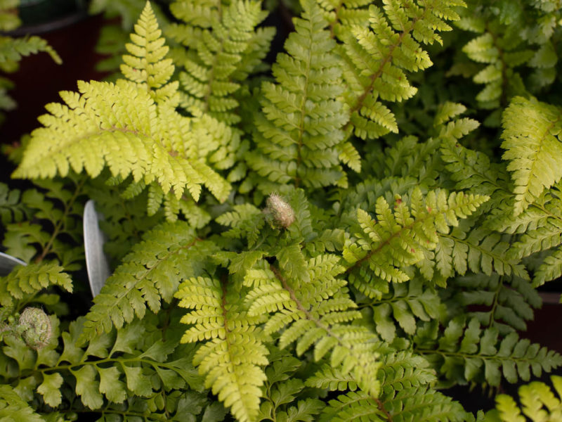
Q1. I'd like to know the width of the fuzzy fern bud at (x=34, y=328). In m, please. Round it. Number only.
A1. 0.02

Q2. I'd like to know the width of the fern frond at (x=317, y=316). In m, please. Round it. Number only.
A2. 0.04

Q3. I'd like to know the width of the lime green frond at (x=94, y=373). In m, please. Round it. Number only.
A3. 0.04

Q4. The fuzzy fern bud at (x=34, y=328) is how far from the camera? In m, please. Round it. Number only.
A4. 0.37

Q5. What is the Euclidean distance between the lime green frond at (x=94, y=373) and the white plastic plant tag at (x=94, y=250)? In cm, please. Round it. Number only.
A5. 8

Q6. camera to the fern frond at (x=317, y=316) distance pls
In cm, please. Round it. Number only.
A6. 35

